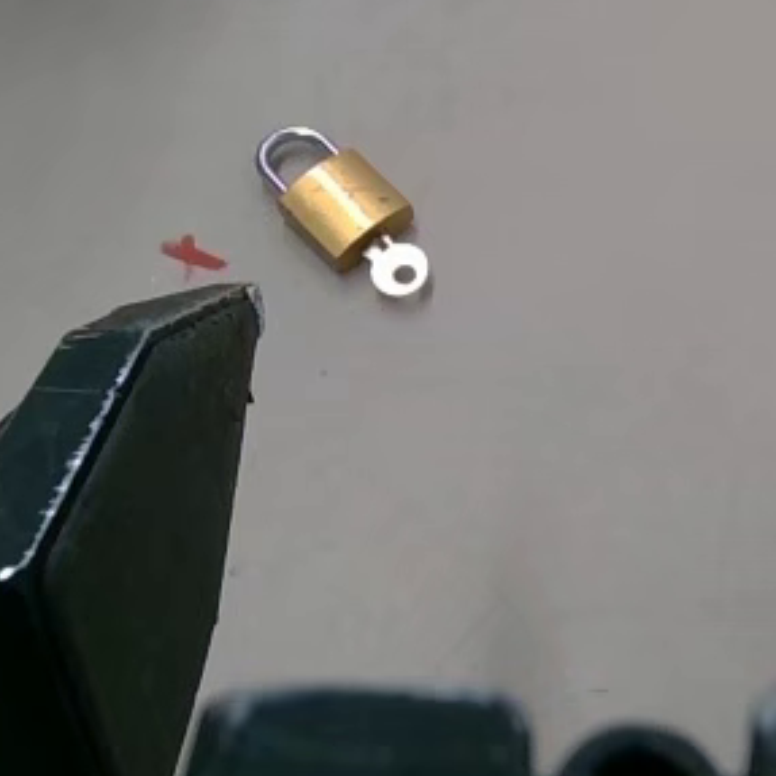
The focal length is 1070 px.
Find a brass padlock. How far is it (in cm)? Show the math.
Pixel: (339, 204)
Opposite edges: (314, 242), (381, 175)
Span in the image = √((381 − 314)² + (242 − 175)²) = 95 px
Real span ≈ 2.2 cm
Distance = focal length × real span / span in the image = 1070 × 2.2 / 95 = 24.8 cm
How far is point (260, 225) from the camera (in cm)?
25.0
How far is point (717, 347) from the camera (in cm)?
23.9
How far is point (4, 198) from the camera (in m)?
0.248
